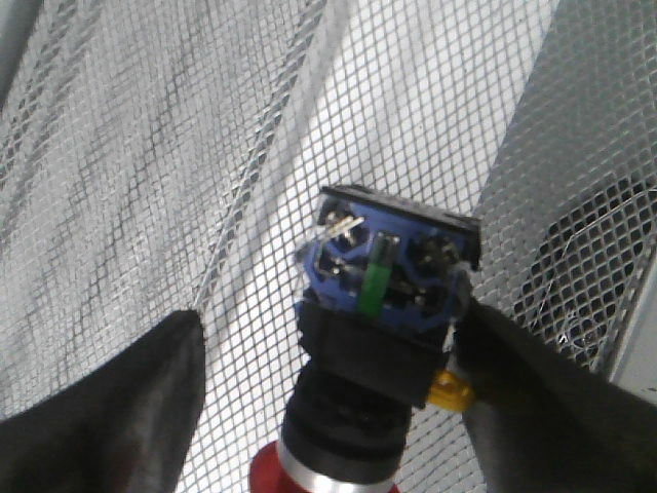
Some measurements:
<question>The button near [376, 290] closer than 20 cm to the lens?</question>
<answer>Yes</answer>
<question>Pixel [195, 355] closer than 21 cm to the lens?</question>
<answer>Yes</answer>
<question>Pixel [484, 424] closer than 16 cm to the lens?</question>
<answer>Yes</answer>
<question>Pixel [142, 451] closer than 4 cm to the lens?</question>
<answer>No</answer>
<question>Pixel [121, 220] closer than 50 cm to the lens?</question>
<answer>Yes</answer>
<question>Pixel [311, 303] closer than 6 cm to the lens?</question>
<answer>No</answer>
